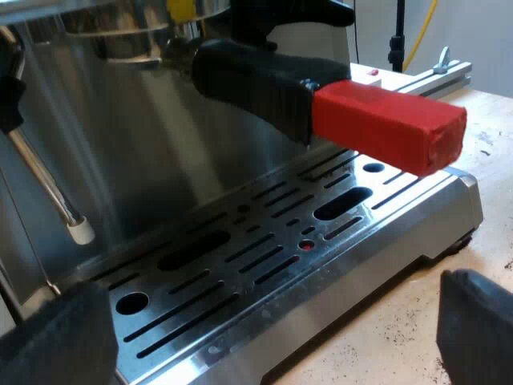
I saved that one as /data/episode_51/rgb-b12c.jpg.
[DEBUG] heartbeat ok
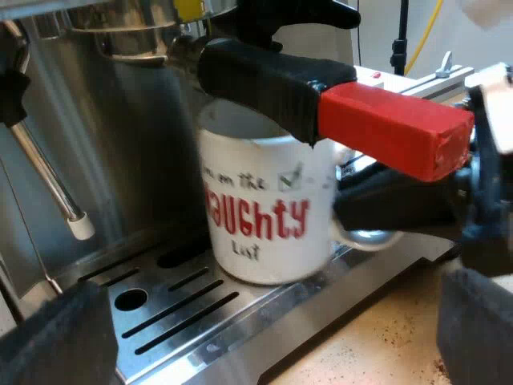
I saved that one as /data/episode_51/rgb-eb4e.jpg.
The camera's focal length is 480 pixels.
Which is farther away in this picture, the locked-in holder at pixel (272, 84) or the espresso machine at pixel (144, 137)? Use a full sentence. Comparing the espresso machine at pixel (144, 137) and the locked-in holder at pixel (272, 84), the more distant object is the espresso machine.
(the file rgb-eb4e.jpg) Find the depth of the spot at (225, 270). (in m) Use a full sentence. In camera coordinates, the spot at (225, 270) has a depth of 0.302 m.
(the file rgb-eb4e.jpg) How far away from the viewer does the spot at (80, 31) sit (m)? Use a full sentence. In camera coordinates, the spot at (80, 31) has a depth of 0.214 m.
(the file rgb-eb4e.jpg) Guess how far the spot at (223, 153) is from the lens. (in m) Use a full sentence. The distance from the camera to the spot at (223, 153) is 0.246 m.
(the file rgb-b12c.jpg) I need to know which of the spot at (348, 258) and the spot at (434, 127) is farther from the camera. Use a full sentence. Of the spot at (348, 258) and the spot at (434, 127), the one with the larger depth is the spot at (348, 258).
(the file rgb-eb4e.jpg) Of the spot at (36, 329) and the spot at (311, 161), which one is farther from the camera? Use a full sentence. Seen from the camera, of the spot at (311, 161) and the spot at (36, 329) the further one is the spot at (311, 161).
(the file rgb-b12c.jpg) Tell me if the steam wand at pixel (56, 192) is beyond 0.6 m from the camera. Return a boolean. false
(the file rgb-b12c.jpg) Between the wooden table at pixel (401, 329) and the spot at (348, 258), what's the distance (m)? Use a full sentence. Going straight from the wooden table at pixel (401, 329) to the spot at (348, 258) covers 0.062 m.
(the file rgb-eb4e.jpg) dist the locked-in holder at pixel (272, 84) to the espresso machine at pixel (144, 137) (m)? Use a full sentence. The segment joining the locked-in holder at pixel (272, 84) and the espresso machine at pixel (144, 137) has a length of 0.159 m.
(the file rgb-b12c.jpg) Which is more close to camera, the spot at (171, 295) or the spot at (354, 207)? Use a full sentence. Measured from the camera, the closer of the spot at (171, 295) and the spot at (354, 207) is the spot at (171, 295).
